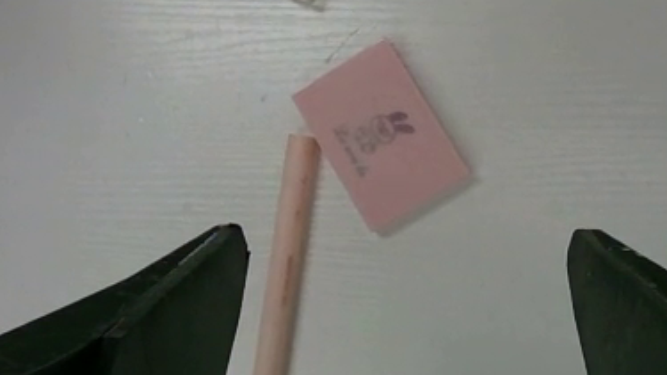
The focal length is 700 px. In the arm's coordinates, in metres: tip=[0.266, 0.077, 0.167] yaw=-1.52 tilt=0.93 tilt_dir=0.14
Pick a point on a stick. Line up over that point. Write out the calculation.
Stick: at (299, 169)
Going straight down, the gripper lands at: (452, 216)
Error right in the picture ≈ -0.069 m
Error up in the picture ≈ 0.022 m
Picture right, in the arm's axes = (cos(yaw), sin(yaw)) = (cos(-1.52), sin(-1.52)) = (0.051, -0.999)
Picture up, in the arm's axes = (-sin(yaw), cos(yaw)) = (0.999, 0.051)
Move = error right × picture right + error up × picture up = -0.069 × (0.051, -0.999) + 0.022 × (0.999, 0.051) = (0.018, 0.070) m
Goal = tip + move = (0.266, 0.077) + (0.018, 0.070) = (0.284, 0.147) m
Length of the move = √(0.018² + 0.070²) = 0.072 m
Lined up before moving (within 0.02 m)? 0.072 ≥ 0.02, so no
